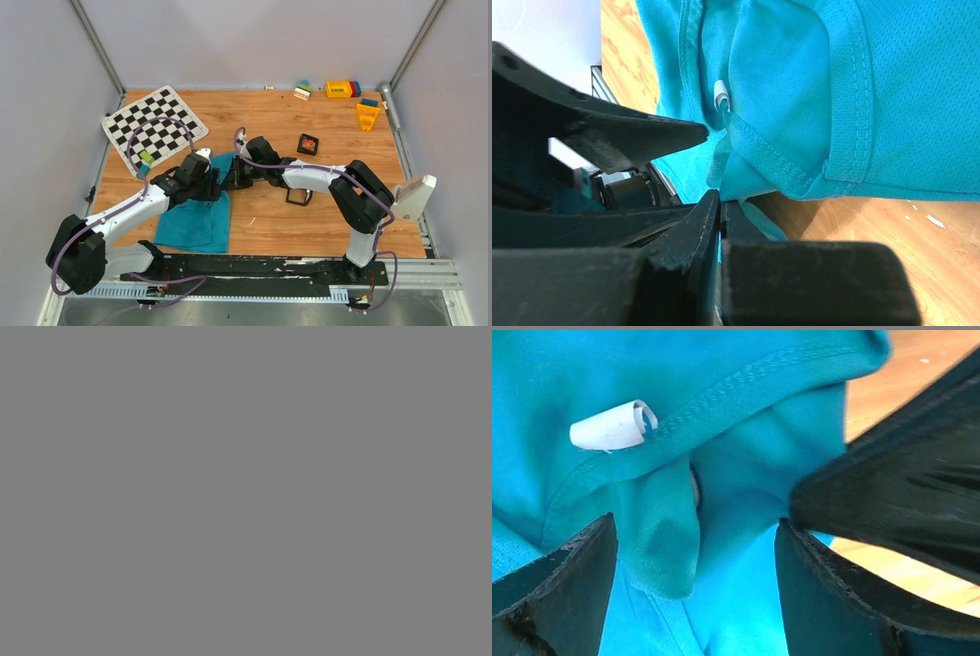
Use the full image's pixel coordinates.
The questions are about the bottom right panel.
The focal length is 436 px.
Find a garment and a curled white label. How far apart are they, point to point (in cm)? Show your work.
Garment: at (518, 352), depth ≈ 14.7 cm
Curled white label: at (613, 427), depth ≈ 13.4 cm
Gap across the image ≈ 4.4 cm
Depth gap = 14.7 − 13.4 = 1.3 cm
Total distance = √(gap across the image² + depth gap²) = √(4.4² + 1.3²) = 4.6 cm
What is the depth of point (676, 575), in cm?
15.0
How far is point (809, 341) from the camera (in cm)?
12.2
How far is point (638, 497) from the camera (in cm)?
15.7
